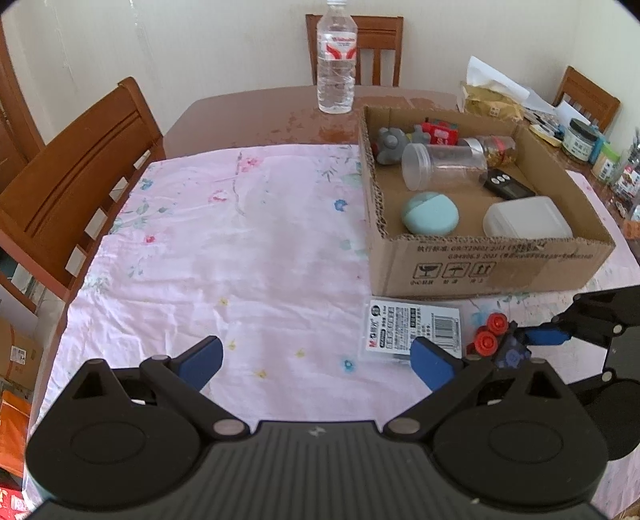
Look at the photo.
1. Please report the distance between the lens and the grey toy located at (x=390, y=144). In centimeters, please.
about 31.0cm
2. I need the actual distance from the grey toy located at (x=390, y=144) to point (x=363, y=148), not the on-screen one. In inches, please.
about 2.1in
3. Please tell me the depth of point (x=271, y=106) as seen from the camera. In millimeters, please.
about 503mm
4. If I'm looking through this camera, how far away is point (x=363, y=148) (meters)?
about 0.278m
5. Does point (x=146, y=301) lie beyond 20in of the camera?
no
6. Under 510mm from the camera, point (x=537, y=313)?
yes
